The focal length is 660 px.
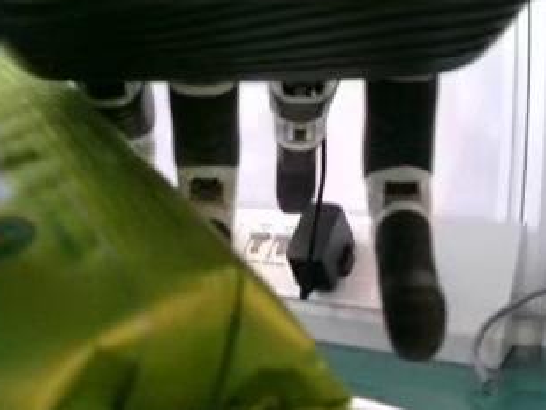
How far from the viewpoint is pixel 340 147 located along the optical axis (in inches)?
22.42

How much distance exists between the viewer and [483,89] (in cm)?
52.0

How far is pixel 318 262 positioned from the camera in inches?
17.91

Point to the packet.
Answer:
[105,343]

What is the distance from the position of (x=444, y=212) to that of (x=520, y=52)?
0.143 metres

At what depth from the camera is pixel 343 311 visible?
1.536 feet

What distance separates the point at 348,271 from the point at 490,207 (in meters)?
0.129

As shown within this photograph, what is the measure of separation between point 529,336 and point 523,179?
0.122 meters

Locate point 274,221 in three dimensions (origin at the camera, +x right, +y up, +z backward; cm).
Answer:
(0.2, -1.3, -54.9)

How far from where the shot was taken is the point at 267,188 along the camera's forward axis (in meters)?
0.581

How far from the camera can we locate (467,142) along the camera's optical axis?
524mm

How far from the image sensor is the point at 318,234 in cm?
46.3

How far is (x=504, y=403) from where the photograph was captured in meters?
0.351

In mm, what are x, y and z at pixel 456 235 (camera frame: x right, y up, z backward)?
(139, -22, -494)

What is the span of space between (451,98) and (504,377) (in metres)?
0.236
